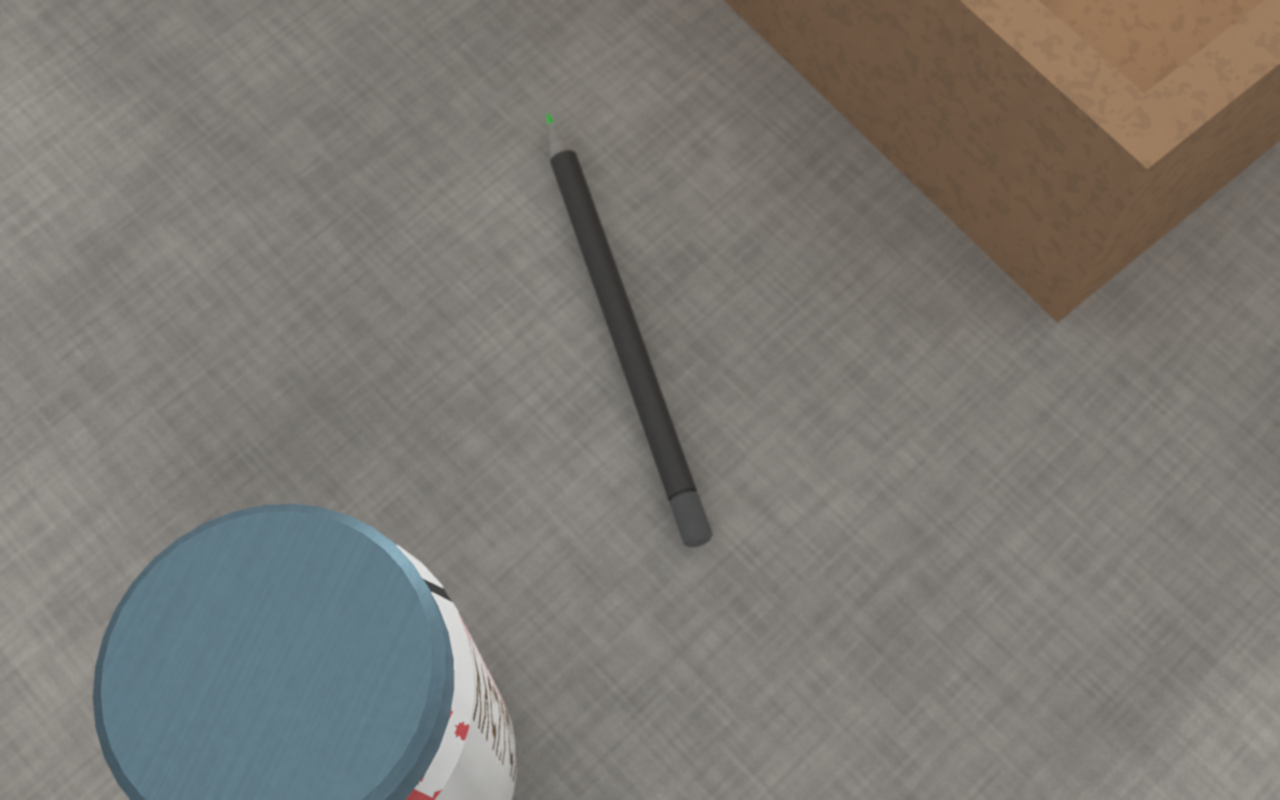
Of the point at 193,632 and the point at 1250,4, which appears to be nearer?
the point at 193,632

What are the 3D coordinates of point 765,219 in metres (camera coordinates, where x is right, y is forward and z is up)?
(0.033, 0.388, 0.048)

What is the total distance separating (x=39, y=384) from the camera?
0.372 meters

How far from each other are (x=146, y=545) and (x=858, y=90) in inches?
8.42

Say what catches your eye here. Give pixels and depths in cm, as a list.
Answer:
- pen (629, 343): 36.7 cm

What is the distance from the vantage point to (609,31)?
0.412m

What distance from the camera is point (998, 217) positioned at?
36.7 centimetres

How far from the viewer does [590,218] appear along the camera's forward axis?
380 millimetres

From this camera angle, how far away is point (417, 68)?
408 millimetres

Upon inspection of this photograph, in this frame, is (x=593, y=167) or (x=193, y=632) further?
(x=593, y=167)

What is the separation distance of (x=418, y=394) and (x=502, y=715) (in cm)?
9.8

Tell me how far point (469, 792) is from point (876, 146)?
0.211 meters

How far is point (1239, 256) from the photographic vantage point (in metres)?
0.382

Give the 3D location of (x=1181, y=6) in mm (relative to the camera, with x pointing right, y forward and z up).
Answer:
(151, 409, 110)

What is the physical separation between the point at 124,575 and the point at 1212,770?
258mm

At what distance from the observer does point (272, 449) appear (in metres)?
0.365

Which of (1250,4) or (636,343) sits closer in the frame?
(636,343)

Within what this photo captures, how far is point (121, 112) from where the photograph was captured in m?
0.403
